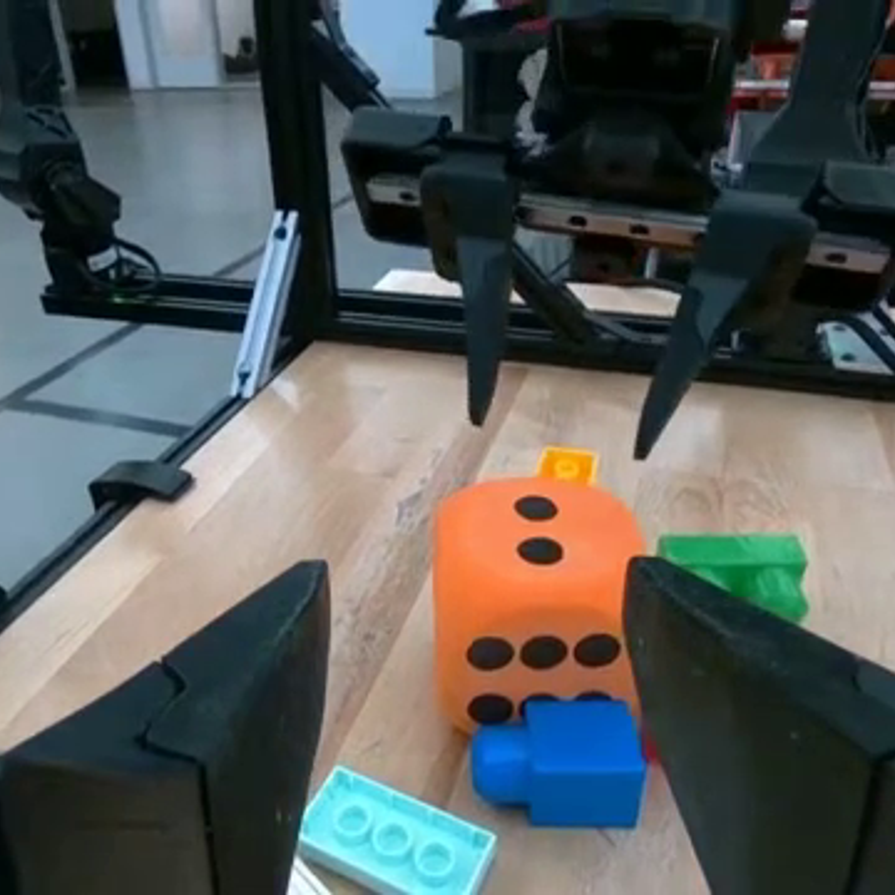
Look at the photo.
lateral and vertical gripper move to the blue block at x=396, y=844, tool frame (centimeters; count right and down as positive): [-1.1, 16.6]
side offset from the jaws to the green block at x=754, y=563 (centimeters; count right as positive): 14.9
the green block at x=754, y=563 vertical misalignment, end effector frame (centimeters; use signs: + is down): 11.7
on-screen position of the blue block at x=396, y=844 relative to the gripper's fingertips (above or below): below
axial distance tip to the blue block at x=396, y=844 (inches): 4.4
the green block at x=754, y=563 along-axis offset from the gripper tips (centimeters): 22.1
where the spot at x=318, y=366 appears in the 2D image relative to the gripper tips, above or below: above
